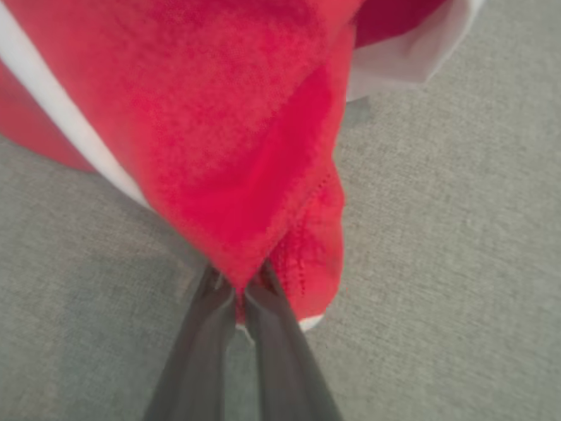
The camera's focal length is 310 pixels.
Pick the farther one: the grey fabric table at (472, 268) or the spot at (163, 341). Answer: grey fabric table at (472, 268)
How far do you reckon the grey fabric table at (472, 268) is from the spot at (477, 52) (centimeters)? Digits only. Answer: 11.0
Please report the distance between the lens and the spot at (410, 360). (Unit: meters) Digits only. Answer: 0.111
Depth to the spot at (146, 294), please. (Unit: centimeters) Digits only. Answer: 9.7
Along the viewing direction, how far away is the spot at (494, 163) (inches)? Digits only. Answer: 5.7
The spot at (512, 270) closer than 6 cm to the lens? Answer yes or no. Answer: No
